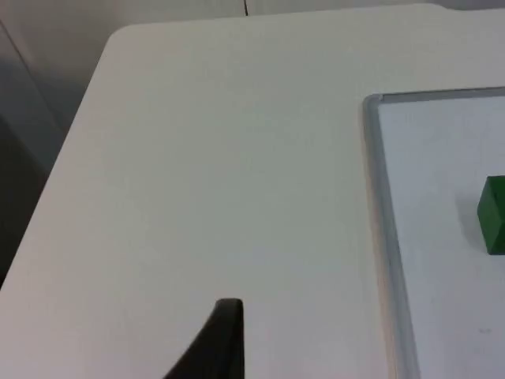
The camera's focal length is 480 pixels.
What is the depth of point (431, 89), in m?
0.575
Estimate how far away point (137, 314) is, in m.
0.425
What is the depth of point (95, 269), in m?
0.460
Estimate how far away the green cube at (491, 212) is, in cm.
41.1
